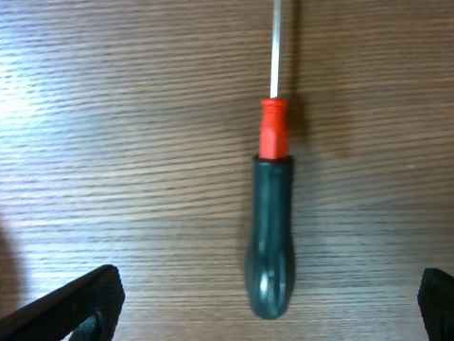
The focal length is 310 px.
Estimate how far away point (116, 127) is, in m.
0.132
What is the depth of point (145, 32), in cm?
12.1
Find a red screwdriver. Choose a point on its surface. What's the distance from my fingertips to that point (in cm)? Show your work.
Where the fingertips would meet: at (270, 282), depth ≈ 9.5 cm
Red screwdriver: at (270, 256), depth ≈ 13.1 cm
Ahead = object depth − fingertip depth = 13.1 − 9.5 = 3.6 cm
Right of the fingertips ≈ 0.0 cm
Down from the fingertips ≈ 0.2 cm
Distance = √(ahead² + right² + down²) = √(3.6² + 0.0² + 0.2²) = 3.6 cm
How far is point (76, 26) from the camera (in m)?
0.120
